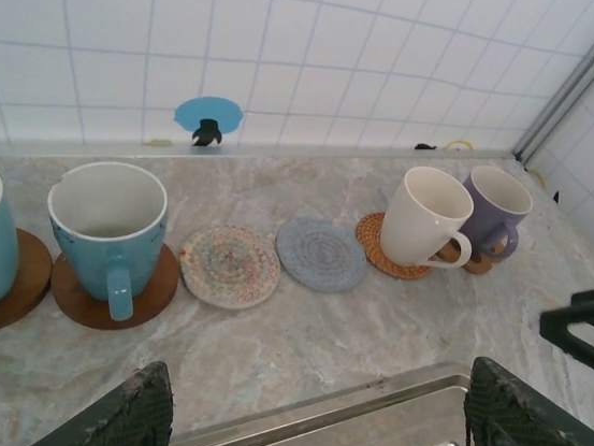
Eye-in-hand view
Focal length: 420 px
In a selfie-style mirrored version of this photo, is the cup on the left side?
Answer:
yes
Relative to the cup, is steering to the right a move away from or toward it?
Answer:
toward
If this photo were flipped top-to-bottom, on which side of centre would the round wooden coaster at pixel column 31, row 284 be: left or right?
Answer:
left
